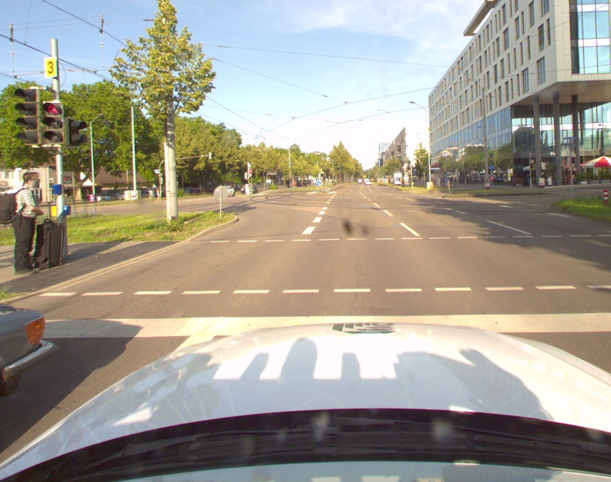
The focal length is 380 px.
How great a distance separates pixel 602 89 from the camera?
117 ft

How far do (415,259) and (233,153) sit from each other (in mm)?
75147

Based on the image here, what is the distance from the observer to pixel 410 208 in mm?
17957

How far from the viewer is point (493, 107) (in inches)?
1999

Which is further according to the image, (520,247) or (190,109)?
(190,109)

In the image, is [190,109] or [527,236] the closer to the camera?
[527,236]

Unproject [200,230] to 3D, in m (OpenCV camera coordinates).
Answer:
(-3.09, -0.37, 11.96)

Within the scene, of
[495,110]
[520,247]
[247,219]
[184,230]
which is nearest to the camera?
[520,247]

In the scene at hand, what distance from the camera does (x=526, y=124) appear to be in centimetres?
4431

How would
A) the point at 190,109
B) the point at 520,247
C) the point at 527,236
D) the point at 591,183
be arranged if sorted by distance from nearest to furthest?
the point at 520,247
the point at 527,236
the point at 190,109
the point at 591,183

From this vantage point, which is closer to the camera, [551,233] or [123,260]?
[123,260]

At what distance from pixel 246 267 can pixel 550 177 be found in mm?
53570

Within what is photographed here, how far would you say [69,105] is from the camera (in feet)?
158

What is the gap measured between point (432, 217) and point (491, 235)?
444 centimetres

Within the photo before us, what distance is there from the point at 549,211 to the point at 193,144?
55.2m

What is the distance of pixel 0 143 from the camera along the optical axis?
45674 millimetres

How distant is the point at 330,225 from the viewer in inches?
497

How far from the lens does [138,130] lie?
5499 centimetres

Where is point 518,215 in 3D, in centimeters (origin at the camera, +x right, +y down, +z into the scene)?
(796, -88, 1309)

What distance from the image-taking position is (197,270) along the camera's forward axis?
7.03 m

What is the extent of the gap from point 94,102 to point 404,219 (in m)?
50.4

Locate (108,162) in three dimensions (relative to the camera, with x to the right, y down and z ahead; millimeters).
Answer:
(-26030, -10654, 53668)

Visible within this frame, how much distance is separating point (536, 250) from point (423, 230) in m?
3.44
